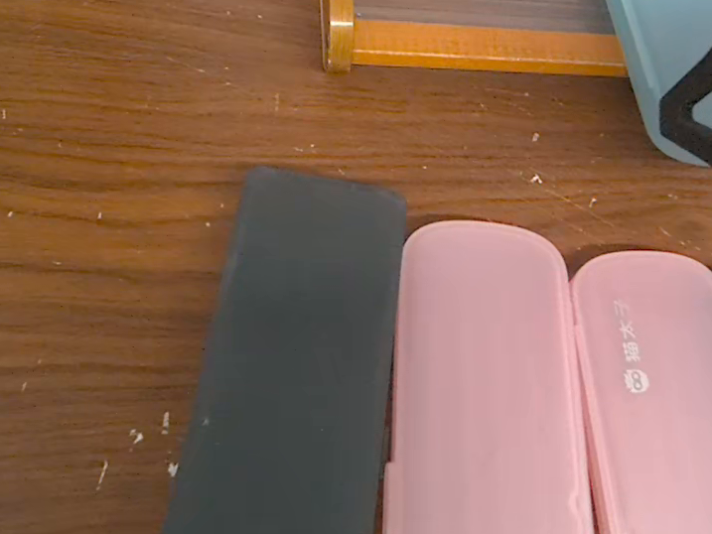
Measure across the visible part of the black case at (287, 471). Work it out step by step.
True span: about 6.7 cm
Opposite edges: (181, 458), (380, 483)
Apparent span = sqrt((380 - 181)^2 + (483 - 458)^2) = 201 px
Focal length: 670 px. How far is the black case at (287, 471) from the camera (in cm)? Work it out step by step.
Distance = focal length * true span / apparent span = 670 * 6.7 / 201 = 22.3 cm
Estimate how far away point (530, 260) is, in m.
0.289
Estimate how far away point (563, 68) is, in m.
0.346
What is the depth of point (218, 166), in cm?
30.0
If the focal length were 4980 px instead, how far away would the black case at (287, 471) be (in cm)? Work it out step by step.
Distance = focal length * true span / apparent span = 4980 * 6.7 / 201 = 166.0 cm
